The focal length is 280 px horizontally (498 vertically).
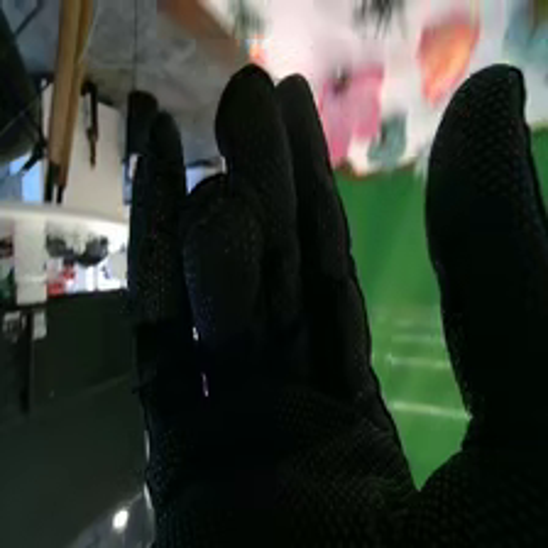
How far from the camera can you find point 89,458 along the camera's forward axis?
722mm

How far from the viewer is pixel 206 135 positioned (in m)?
2.540

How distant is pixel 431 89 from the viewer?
223 mm

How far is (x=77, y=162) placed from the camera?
1.827 meters

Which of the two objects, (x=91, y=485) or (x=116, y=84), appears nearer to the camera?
(x=91, y=485)

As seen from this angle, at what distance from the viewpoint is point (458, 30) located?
0.197 metres

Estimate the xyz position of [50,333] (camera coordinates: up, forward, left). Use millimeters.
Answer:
(-84, 657, 543)

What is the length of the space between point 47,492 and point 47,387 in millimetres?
135

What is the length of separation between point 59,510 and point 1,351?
247 millimetres

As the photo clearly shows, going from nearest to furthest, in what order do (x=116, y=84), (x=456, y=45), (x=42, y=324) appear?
(x=456, y=45), (x=42, y=324), (x=116, y=84)

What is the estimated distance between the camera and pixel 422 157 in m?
0.390

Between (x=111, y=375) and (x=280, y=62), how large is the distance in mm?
786

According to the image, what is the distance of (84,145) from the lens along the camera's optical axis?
6.127ft

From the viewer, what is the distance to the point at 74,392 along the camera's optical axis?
0.700 meters

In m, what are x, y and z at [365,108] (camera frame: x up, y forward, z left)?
(0.075, 0.225, -0.073)

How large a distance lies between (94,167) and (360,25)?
2.196 metres

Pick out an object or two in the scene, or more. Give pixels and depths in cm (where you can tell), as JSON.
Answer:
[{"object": "pink flower", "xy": [351, 111], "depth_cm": 22.8}, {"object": "orange-peach flower", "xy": [448, 55]}]

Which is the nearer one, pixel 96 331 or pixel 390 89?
pixel 390 89
